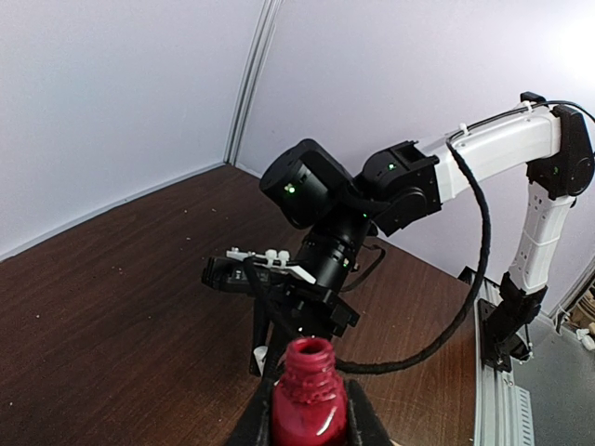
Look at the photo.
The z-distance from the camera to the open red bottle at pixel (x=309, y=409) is 2.7 inches.
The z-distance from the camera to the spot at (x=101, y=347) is 11.7 inches.
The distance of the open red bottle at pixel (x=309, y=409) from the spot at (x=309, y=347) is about 0.6 inches.
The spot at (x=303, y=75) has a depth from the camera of 28.0 inches.
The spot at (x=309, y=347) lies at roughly 3.0 inches from the camera.
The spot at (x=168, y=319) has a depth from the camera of 14.5 inches.
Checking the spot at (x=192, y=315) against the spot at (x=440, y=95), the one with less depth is the spot at (x=192, y=315).
